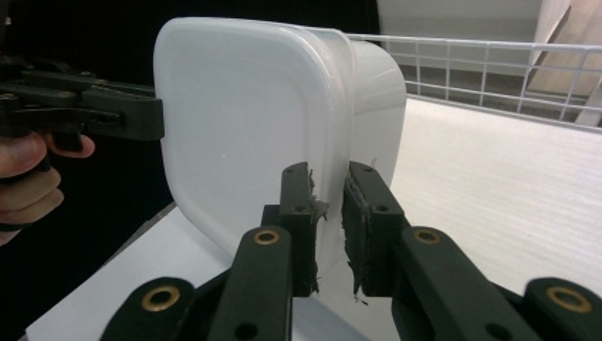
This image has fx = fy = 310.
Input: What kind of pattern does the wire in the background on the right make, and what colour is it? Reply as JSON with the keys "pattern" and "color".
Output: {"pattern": "grid", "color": "white"}
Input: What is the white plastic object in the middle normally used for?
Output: It is normally used for storing food or other small items.
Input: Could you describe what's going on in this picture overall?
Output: A white plastic tub with rounded corners is tipped up on its side between dark gripper jaws in the foreground and another dark gripping device on the left, where a hand is partly visible. Pale surfaces lie underneath and to the right, with white wire mesh behind them. The upper left of the background is very dark.
Input: From where the camera is, is the point at [95, 301] the more distant one compared to the container at [256, 121]?
Output: yes
